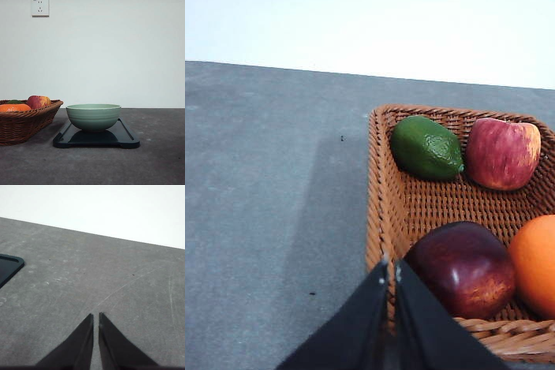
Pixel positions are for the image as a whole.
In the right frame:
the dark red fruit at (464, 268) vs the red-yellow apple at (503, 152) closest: dark red fruit
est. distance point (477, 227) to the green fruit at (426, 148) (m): 0.14
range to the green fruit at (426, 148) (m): 0.35
